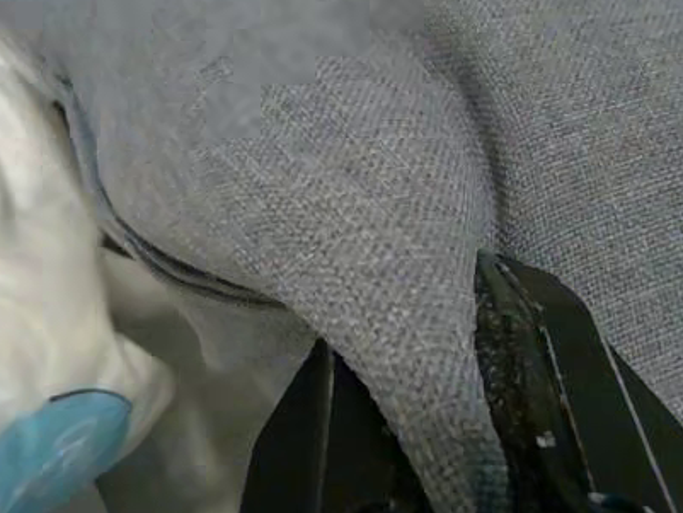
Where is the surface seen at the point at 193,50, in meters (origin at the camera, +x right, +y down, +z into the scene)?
(-0.028, -0.039, 0.131)

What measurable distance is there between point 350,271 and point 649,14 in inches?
3.31

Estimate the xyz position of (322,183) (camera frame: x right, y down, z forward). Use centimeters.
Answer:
(-0.2, -0.9, 8.7)

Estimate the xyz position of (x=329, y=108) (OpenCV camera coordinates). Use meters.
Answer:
(-0.002, -0.022, 0.100)

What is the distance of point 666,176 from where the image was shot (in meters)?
0.105

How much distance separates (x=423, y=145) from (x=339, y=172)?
0.013m

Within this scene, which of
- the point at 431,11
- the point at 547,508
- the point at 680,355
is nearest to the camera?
the point at 547,508

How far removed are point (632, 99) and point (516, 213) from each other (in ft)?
0.094

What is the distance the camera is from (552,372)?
0.232 feet

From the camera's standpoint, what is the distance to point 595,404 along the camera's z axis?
6.8cm

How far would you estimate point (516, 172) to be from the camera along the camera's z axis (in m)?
0.108

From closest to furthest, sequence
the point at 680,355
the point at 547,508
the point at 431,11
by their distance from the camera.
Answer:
the point at 547,508, the point at 680,355, the point at 431,11

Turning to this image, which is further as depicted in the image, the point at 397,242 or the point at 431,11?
the point at 431,11

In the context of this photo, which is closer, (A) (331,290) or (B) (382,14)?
(A) (331,290)

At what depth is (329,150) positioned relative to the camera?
9.2 cm

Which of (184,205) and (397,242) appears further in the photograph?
(184,205)

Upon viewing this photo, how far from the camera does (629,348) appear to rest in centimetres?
9.7

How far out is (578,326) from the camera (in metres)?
0.074

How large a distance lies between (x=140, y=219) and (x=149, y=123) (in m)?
0.018

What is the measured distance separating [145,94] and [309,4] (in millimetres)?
36

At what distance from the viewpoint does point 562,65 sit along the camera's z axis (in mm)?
114

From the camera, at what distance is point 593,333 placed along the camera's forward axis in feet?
0.241
